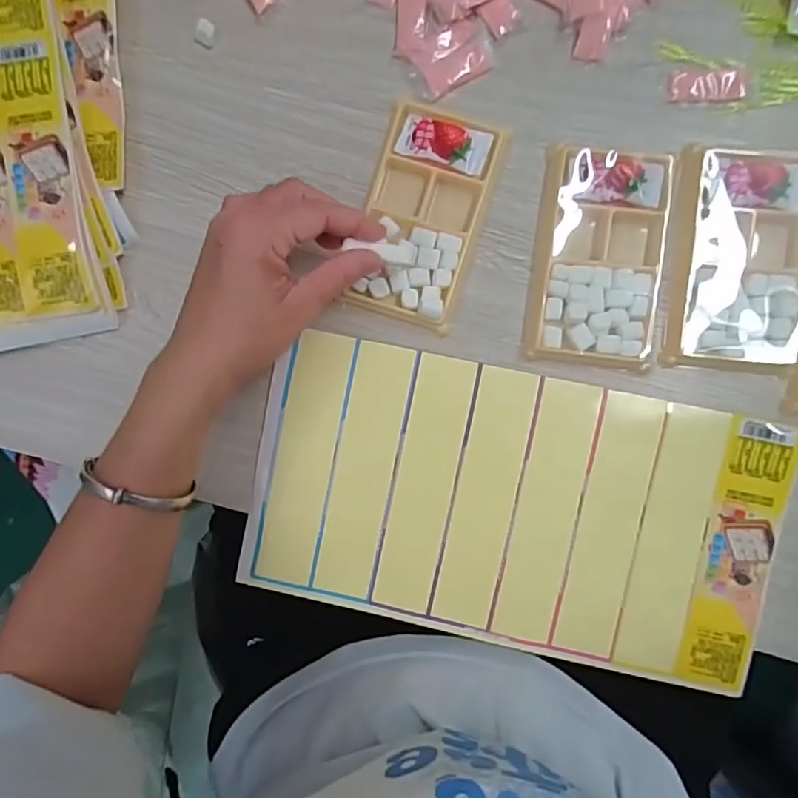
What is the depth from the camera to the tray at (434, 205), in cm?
36.5
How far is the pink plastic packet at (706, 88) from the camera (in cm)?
35.1
